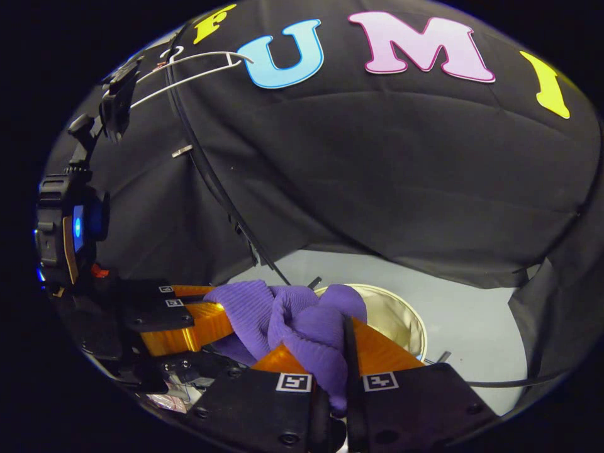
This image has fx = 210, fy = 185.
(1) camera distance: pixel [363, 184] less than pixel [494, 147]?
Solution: nope
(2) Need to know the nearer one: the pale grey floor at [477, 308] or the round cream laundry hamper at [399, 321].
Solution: round cream laundry hamper
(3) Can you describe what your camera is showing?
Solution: Orange-tipped grippers are holding a bunched-up purple cloth near a round cream container, with black fabric and colourful letters behind.
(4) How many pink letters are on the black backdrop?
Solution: Just one.
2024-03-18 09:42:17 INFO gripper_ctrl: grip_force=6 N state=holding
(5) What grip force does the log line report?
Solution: The log line reports a grip force of 6 N.
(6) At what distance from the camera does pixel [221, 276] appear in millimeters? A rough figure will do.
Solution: 1220
